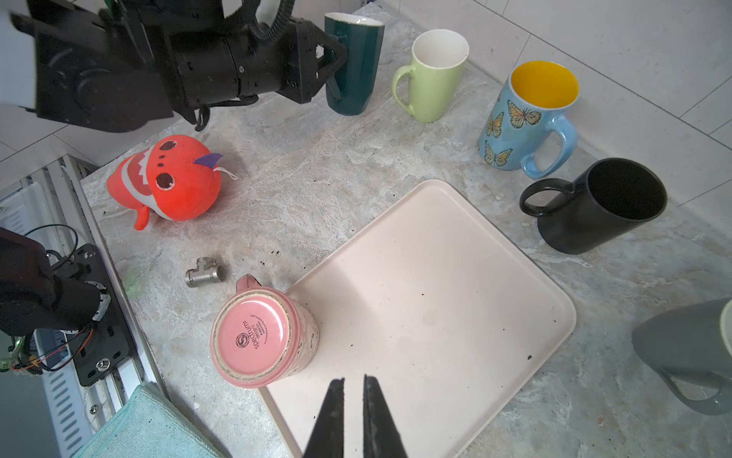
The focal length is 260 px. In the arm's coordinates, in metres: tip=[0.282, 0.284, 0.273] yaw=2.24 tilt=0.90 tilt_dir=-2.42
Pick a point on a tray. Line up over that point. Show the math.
Tray: at (440, 313)
Spot straight below the gripper: (363, 380)
Error right in the image ≈ 0.106 m
Error up in the image ≈ 0.074 m
Image right, in the arm's axes = (cos(yaw), sin(yaw)) = (cos(2.24), sin(2.24)) = (-0.620, 0.784)
Image up, in the arm's axes = (-sin(yaw), cos(yaw)) = (-0.784, -0.620)
Move = error right * image right + error up * image up = 0.106 * (-0.620, 0.784) + 0.074 * (-0.784, -0.620) = (-0.124, 0.037) m
Target = tip + move = (0.282, 0.284) + (-0.124, 0.037) = (0.158, 0.321) m
Distance to move = sqrt((-0.124)^2 + 0.037^2) = 0.129 m
Lined up already (within 0.02 m)? 0.129 >= 0.02, so no
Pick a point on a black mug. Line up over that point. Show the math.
Black mug: at (614, 197)
Spot straight below the gripper: (363, 380)
Error right in the image ≈ 0.329 m
Error up in the image ≈ 0.198 m
Image right, in the arm's axes = (cos(yaw), sin(yaw)) = (cos(2.24), sin(2.24)) = (-0.620, 0.784)
Image up, in the arm's axes = (-sin(yaw), cos(yaw)) = (-0.784, -0.620)
Move = error right * image right + error up * image up = 0.329 * (-0.620, 0.784) + 0.198 * (-0.784, -0.620) = (-0.359, 0.135) m
Target = tip + move = (0.282, 0.284) + (-0.359, 0.135) = (-0.077, 0.419) m
Distance to move = sqrt((-0.359)^2 + 0.135^2) = 0.384 m
Lined up already (within 0.02 m)? 0.384 >= 0.02, so no
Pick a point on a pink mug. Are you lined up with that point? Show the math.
Pink mug: at (265, 334)
Spot straight below the gripper: (363, 380)
Error right in the image ≈ -0.089 m
Error up in the image ≈ 0.037 m
Image right, in the arm's axes = (cos(yaw), sin(yaw)) = (cos(2.24), sin(2.24)) = (-0.620, 0.784)
Image up, in the arm's axes = (-sin(yaw), cos(yaw)) = (-0.784, -0.620)
Move = error right * image right + error up * image up = -0.089 * (-0.620, 0.784) + 0.037 * (-0.784, -0.620) = (0.026, -0.093) m
Target = tip + move = (0.282, 0.284) + (0.026, -0.093) = (0.308, 0.191) m
Distance to move = sqrt(0.026^2 + (-0.093)^2) = 0.097 m
Lined up (within 0.02 m)? 0.097 >= 0.02, so no
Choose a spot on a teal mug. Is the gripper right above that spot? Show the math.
Teal mug: at (357, 32)
Spot straight below the gripper: (363, 380)
Error right in the image ≈ 0.002 m
Error up in the image ≈ 0.383 m
Image right, in the arm's axes = (cos(yaw), sin(yaw)) = (cos(2.24), sin(2.24)) = (-0.620, 0.784)
Image up, in the arm's axes = (-sin(yaw), cos(yaw)) = (-0.784, -0.620)
Move = error right * image right + error up * image up = 0.002 * (-0.620, 0.784) + 0.383 * (-0.784, -0.620) = (-0.302, -0.236) m
Target = tip + move = (0.282, 0.284) + (-0.302, -0.236) = (-0.020, 0.048) m
Distance to move = sqrt((-0.302)^2 + (-0.236)^2) = 0.383 m
Lined up (within 0.02 m)? 0.383 >= 0.02, so no
